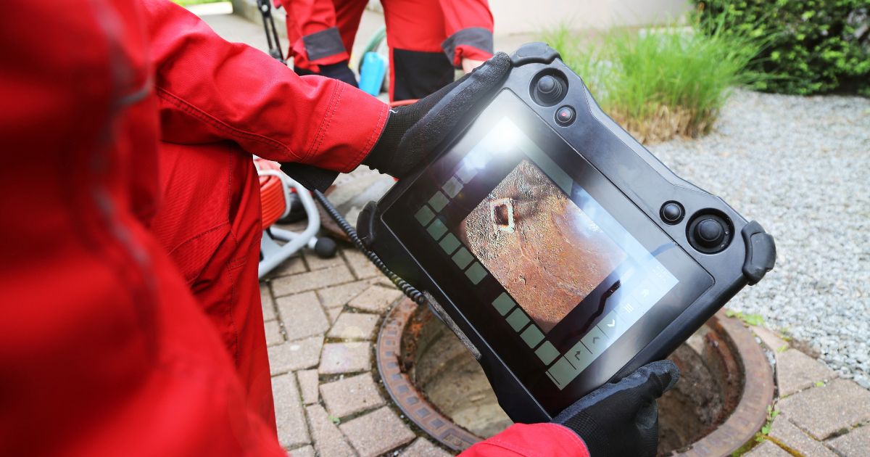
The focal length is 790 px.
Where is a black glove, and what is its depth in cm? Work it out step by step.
Location: (417, 125)
Opposite edges: (307, 188), (509, 70)
Apparent size = √((509 - 307)² + (188 - 70)²) = 234 px
Physical size ≈ 20.5 cm
Distance from the camera = focal length · physical size / apparent size = 790 · 20.5 / 234 = 69.2 cm
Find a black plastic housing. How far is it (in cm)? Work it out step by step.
Location: (632, 186)
Opposite edges: (361, 217), (771, 238)
Apparent size = √((771 - 361)² + (238 - 217)²) = 411 px
Physical size ≈ 34.2 cm
Distance from the camera = focal length · physical size / apparent size = 790 · 34.2 / 411 = 65.7 cm
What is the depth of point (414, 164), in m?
0.706
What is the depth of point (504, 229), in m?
0.687
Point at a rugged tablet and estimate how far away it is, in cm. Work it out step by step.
Location: (560, 242)
Opposite edges: (403, 179), (719, 305)
Apparent size = √((719 - 403)² + (305 - 179)²) = 340 px
Physical size ≈ 28.7 cm
Distance from the camera = focal length · physical size / apparent size = 790 · 28.7 / 340 = 66.7 cm
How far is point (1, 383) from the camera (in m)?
0.318
